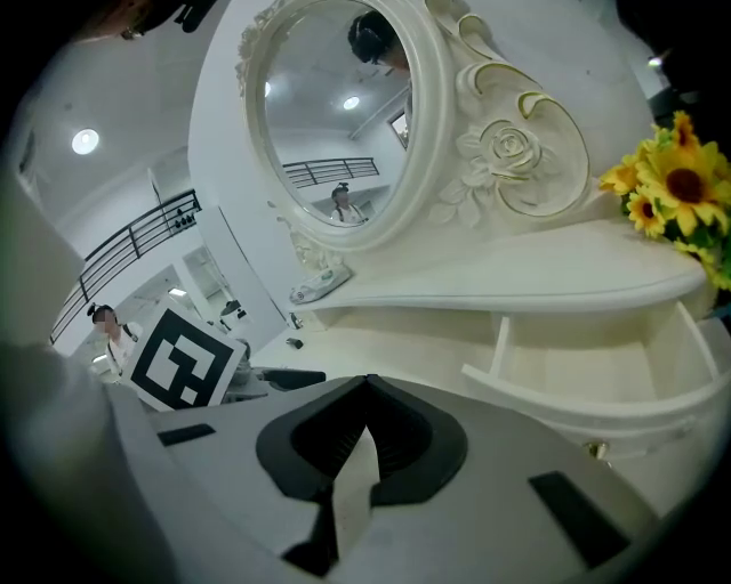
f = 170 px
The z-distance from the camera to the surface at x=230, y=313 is 223.7 centimeters.
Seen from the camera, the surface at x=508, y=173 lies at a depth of 12.3 centimeters.
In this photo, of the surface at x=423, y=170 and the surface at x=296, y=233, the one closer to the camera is the surface at x=423, y=170.
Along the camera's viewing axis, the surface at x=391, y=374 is 21.4 centimeters out.
